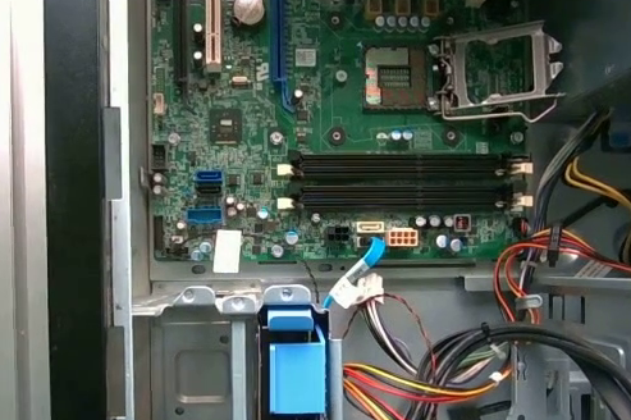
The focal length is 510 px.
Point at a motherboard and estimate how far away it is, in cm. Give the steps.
Pixel: (337, 97)
Opposite edges: (150, 110), (515, 110)
Size in the image = 515 - 150 = 365 px
Actual size ≈ 23.1 cm
Depth = focal length * actual size / size in the image = 510 * 23.1 / 365 = 32.3 cm
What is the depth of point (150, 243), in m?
0.329
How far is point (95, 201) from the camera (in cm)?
16.9
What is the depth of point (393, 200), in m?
0.323
